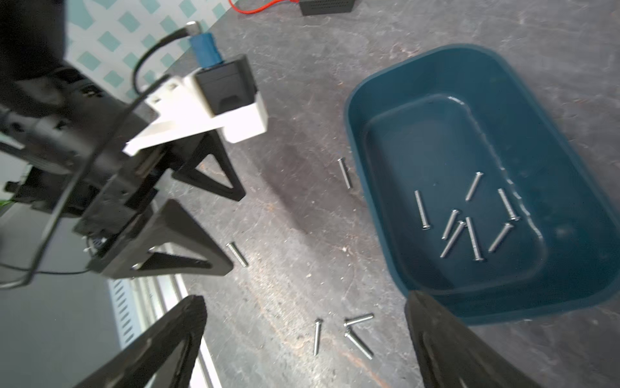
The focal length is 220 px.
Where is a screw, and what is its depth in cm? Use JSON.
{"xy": [479, 174], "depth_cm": 24.7}
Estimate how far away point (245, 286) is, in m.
0.297
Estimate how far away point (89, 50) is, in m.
0.471
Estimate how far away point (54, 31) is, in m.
0.108
